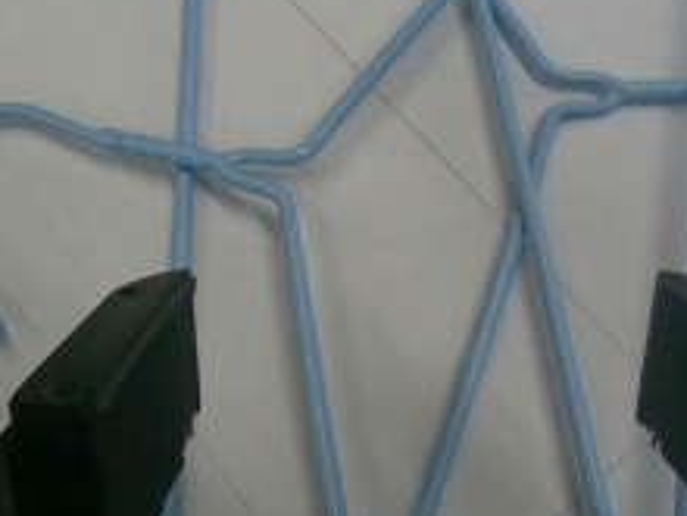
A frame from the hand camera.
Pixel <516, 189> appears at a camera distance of 18 cm.
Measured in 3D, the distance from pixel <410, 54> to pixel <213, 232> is 8 cm.
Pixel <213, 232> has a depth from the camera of 17 cm.
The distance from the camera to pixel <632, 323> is 16 cm.
